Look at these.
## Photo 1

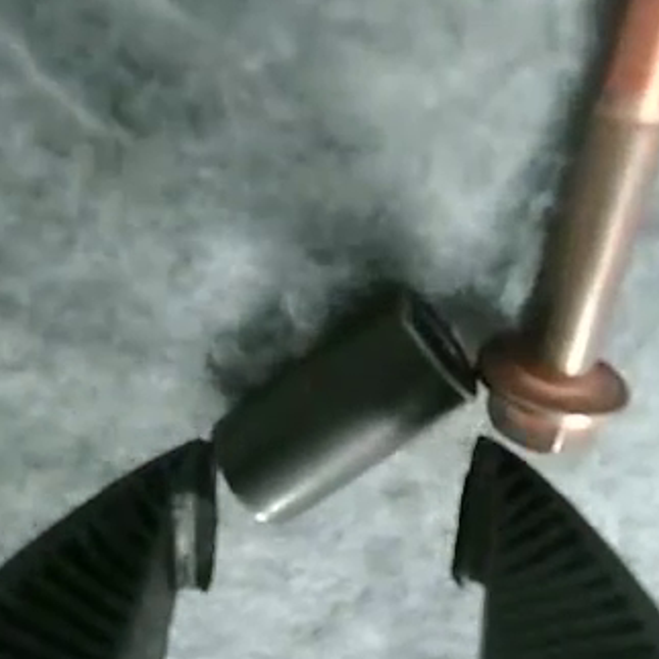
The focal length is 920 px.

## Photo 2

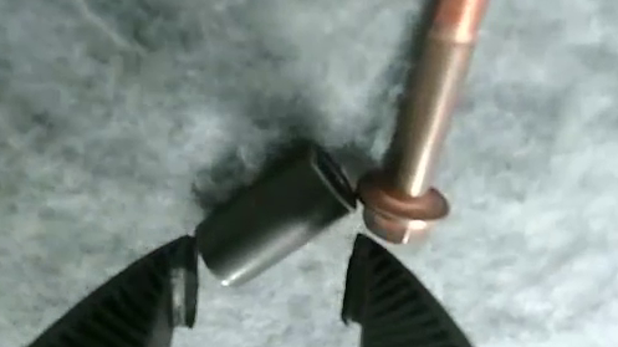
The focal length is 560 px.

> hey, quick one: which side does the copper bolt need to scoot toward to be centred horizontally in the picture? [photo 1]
Left
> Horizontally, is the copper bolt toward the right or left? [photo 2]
Right
